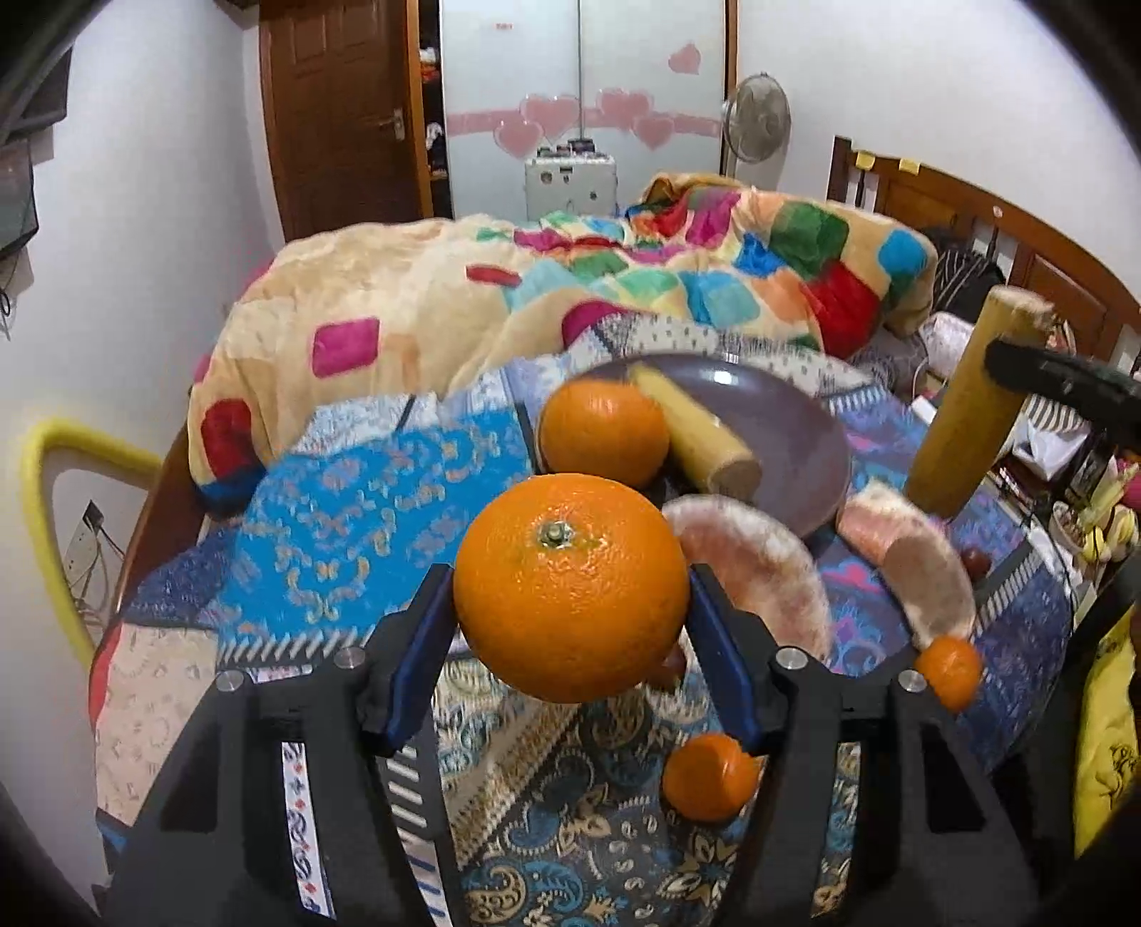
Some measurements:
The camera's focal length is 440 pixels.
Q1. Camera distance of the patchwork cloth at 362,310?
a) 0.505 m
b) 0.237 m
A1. a

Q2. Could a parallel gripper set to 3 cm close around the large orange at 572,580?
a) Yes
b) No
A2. b

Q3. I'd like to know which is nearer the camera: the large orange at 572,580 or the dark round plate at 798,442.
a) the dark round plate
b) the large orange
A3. b

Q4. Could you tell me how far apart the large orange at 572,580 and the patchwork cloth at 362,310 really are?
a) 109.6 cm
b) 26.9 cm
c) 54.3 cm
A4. c

